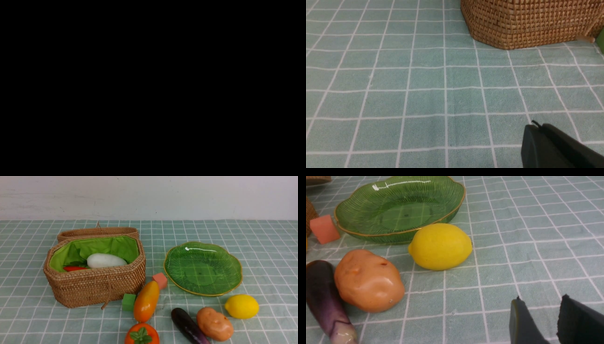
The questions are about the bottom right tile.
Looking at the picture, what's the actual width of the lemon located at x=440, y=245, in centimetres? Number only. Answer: 9.0
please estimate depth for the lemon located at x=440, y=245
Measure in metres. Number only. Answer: 0.276
